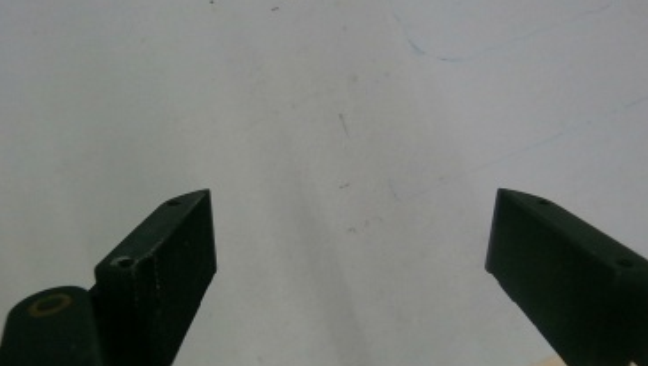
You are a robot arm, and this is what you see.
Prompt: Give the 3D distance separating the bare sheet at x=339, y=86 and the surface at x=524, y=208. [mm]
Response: Estimated: 179 mm.

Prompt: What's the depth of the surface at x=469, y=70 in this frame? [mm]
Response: It's 262 mm away.

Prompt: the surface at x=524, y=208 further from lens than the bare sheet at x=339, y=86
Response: No.

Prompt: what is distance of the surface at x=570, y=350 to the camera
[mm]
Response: 75 mm or so.

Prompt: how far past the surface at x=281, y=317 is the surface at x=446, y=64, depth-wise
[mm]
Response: Around 38 mm deeper.

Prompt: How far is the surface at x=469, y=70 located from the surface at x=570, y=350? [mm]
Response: The distance is about 222 mm.

